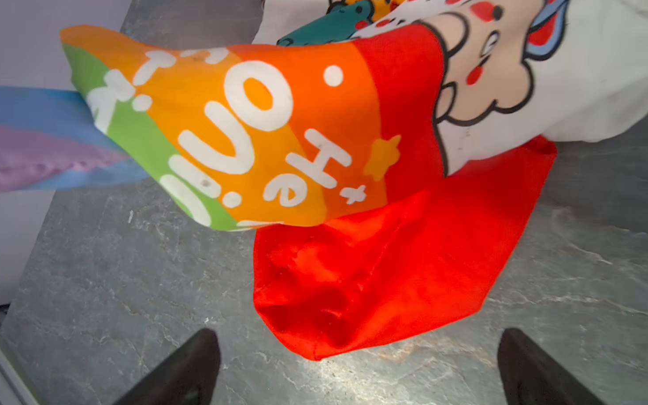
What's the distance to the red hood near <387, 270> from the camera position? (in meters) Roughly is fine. about 0.22 meters
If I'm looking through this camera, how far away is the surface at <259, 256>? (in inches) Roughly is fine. about 11 inches
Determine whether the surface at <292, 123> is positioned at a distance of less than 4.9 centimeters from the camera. no
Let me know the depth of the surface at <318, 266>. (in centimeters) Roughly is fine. about 24 centimeters
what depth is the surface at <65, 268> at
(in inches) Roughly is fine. about 17 inches
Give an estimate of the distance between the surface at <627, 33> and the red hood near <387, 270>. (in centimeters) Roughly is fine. about 20 centimeters
